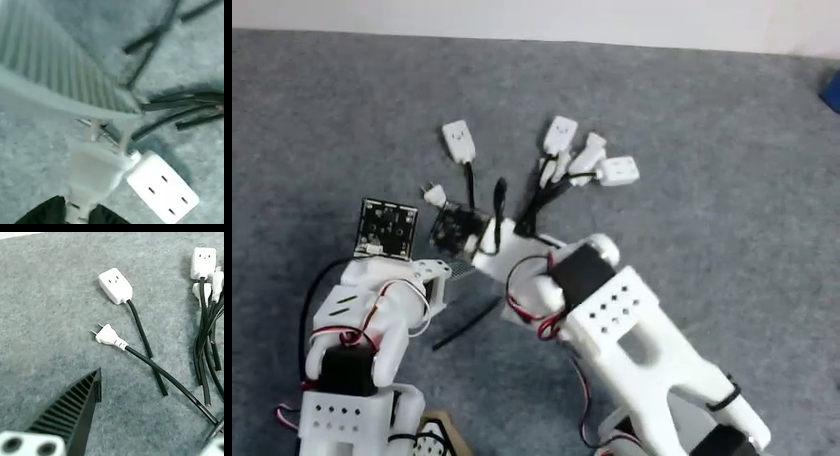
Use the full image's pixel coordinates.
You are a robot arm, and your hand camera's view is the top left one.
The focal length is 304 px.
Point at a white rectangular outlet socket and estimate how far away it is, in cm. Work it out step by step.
Position in the image: (162, 189)
Opposite edges: (137, 164), (186, 213)
Apparent size = √((186 − 137)² + (213 − 164)²) = 69 px
Physical size ≈ 4.9 cm
Depth = focal length × physical size ÷ apparent size = 304 × 4.9 ÷ 69 = 21.6 cm
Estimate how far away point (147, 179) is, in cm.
20.6
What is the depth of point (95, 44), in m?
0.204
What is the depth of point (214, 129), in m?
0.226
